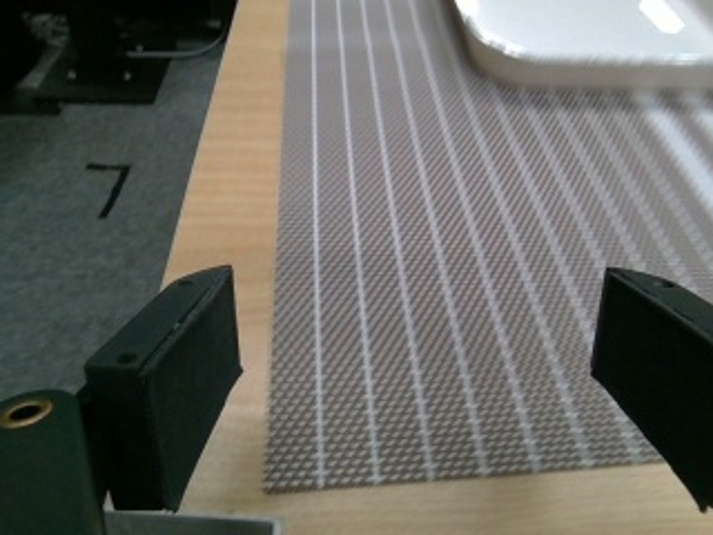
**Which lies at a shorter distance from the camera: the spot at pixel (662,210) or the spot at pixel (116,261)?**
Going with the spot at pixel (662,210).

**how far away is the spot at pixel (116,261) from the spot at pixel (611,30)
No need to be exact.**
About 939 mm.

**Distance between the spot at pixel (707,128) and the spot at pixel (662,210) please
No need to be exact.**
They're about 62 mm apart.

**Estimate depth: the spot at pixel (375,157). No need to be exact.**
Roughly 178 mm.

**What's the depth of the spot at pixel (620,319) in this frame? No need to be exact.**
Depth: 87 mm.

